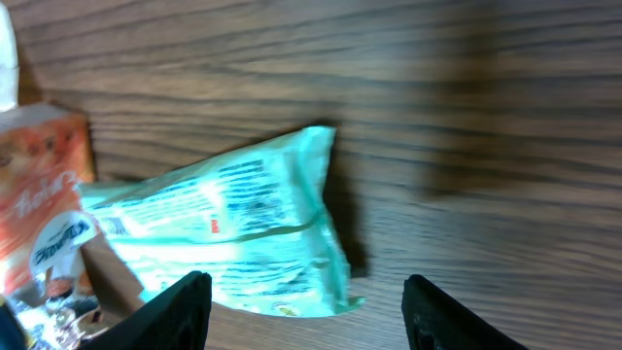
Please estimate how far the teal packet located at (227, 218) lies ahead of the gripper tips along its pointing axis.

0.029 metres

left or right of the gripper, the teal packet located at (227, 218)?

left

